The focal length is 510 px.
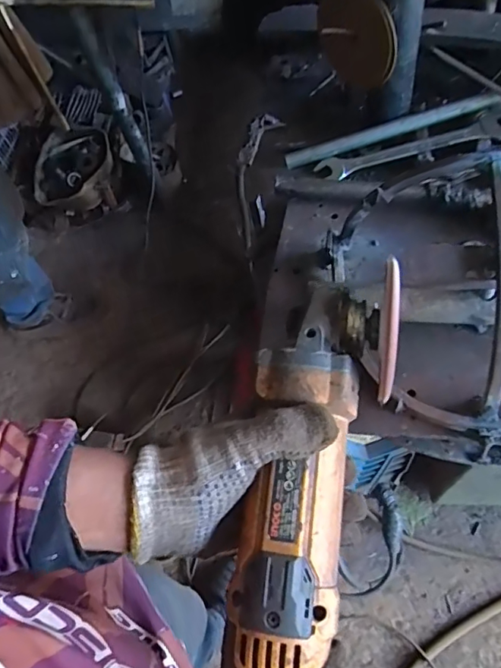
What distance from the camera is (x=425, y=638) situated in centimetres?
103.7

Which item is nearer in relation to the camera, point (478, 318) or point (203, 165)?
point (478, 318)

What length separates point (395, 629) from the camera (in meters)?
1.057

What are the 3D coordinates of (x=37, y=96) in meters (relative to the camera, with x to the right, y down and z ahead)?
(-0.502, -0.560, 1.196)

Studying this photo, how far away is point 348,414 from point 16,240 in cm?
106.8

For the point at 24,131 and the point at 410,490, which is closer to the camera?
the point at 410,490

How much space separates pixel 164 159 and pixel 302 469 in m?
1.572

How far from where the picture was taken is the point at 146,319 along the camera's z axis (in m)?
1.487

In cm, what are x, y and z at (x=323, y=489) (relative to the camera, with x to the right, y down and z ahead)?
(4.5, 9.5, 31.1)

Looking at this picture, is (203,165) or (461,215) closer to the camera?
(461,215)

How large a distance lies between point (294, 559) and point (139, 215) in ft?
4.953

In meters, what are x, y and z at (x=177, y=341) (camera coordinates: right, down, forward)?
(-0.213, 0.021, 1.488)

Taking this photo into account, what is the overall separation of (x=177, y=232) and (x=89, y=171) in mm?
369

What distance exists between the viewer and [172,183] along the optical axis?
5.537 feet

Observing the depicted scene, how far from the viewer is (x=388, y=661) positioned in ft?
3.384

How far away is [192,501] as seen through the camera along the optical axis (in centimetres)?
30.0

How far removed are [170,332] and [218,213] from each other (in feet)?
1.207

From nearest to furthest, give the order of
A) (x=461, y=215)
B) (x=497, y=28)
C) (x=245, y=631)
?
(x=245, y=631) < (x=461, y=215) < (x=497, y=28)

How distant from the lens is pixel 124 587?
0.446m

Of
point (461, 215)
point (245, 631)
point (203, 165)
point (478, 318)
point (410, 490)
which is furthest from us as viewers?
point (203, 165)

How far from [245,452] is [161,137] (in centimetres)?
169.2

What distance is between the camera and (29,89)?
1.180 meters

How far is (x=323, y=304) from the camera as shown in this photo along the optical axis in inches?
13.66
